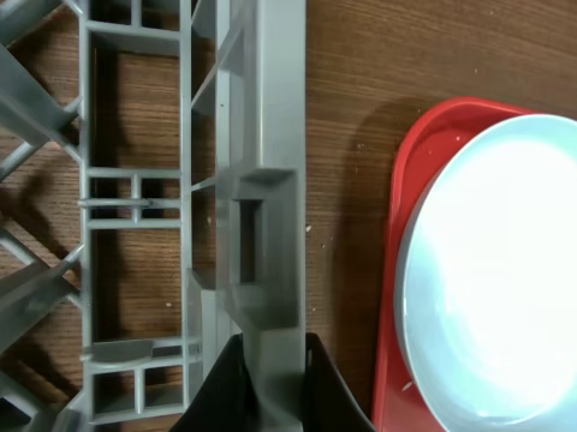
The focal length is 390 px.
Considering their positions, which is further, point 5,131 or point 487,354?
point 487,354

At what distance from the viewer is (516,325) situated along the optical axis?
0.229m

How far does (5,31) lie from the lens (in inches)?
5.26

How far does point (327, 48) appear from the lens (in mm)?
193

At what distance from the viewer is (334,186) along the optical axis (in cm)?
19.3

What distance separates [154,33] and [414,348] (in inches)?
7.48

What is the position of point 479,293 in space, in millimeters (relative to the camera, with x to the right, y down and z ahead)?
(107, 44, 220)

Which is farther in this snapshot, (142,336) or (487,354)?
(487,354)

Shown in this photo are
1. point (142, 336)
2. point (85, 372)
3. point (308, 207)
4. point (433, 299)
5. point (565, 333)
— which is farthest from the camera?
point (565, 333)

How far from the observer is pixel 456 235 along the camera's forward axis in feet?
0.703

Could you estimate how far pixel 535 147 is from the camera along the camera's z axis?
229 mm

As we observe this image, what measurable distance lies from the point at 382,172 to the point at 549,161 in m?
0.112

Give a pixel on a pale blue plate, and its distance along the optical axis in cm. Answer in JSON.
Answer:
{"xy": [519, 264], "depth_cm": 23.0}

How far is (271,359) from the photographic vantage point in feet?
0.235

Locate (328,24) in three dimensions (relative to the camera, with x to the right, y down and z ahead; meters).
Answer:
(0.020, -0.095, 0.193)

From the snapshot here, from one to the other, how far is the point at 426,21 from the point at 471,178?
0.090 meters

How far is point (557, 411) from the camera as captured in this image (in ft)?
0.751

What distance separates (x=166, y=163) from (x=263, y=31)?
0.105 m

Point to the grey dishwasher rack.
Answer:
(254, 180)
